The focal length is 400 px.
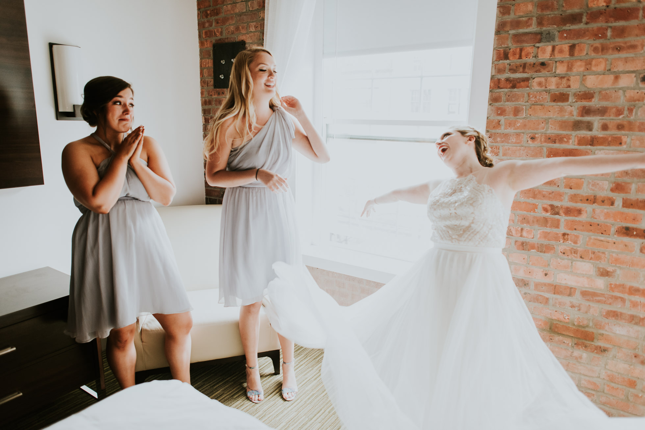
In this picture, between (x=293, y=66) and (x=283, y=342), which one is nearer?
(x=283, y=342)

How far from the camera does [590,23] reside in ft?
6.29

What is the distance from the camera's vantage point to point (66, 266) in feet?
9.01

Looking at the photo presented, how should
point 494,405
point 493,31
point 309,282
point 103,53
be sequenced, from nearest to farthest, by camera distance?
point 494,405
point 309,282
point 493,31
point 103,53

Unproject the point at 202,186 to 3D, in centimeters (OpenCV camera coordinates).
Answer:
(-111, -26, 368)

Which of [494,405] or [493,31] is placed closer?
[494,405]

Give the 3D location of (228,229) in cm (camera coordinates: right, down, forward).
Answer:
(-52, 8, 220)

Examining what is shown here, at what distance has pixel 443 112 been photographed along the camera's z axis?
2.63m

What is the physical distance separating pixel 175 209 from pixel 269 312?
1.79 meters

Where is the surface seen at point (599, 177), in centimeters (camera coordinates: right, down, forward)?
(139, -19, 199)

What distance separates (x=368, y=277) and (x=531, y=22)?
1813mm

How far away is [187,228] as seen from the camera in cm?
303

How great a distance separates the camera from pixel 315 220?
3.41 metres

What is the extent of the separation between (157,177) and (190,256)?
3.52 ft

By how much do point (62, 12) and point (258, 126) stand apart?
1.60m

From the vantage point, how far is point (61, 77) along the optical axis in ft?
8.25

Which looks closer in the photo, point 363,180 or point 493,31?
point 493,31

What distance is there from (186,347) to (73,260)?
28.1 inches

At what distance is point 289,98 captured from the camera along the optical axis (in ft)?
7.36

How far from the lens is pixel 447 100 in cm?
260

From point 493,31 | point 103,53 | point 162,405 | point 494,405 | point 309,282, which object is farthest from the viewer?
point 103,53

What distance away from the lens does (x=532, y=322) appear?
1707 millimetres

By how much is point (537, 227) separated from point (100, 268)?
2251 mm
